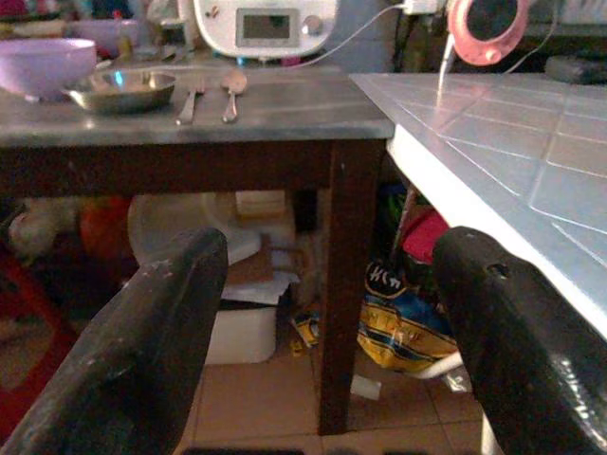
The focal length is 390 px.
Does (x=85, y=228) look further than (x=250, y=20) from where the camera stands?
Yes

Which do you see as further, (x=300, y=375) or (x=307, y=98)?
(x=300, y=375)

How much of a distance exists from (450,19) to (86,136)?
616 mm

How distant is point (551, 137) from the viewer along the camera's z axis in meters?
0.41

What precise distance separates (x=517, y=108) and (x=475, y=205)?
314 mm

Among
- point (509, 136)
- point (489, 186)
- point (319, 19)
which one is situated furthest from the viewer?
point (319, 19)

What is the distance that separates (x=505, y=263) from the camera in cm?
7.8

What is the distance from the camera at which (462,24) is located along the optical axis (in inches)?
26.07

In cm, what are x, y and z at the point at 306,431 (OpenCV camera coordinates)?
(0.1, 46.0, 86.6)

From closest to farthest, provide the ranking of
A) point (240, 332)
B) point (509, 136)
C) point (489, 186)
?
point (489, 186), point (509, 136), point (240, 332)

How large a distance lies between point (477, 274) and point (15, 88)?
0.61 m

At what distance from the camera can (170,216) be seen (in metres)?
1.02

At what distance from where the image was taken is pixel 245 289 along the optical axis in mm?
869

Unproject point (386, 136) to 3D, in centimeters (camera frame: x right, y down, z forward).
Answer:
(9.3, -10.6, 44.8)

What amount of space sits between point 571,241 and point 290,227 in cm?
83.3

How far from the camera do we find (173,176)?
46.2 cm

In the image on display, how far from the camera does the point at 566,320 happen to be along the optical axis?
6.2cm

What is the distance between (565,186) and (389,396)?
0.78 meters

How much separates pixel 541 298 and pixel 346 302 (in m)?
0.56

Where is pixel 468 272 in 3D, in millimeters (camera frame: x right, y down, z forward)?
(35, 10, 84)

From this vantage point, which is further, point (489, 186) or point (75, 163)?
point (75, 163)

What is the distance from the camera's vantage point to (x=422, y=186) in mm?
369

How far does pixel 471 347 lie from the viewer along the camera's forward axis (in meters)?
0.08
